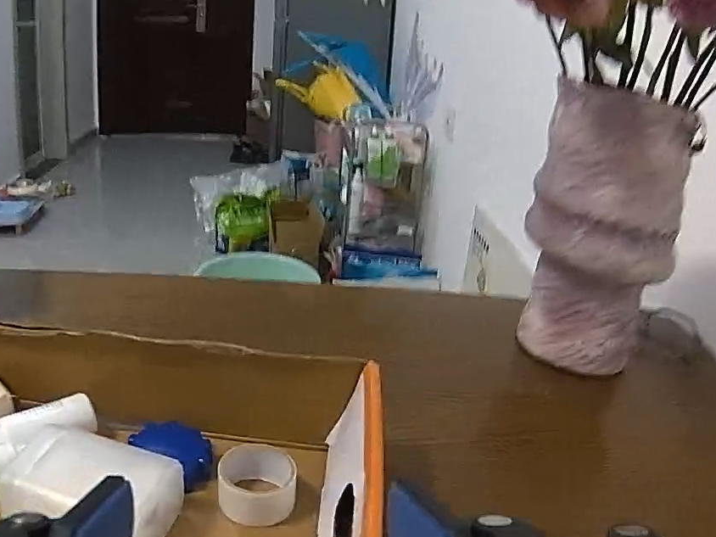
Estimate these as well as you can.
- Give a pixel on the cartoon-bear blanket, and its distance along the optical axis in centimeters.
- not visible
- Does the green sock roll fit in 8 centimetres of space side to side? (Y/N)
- not found
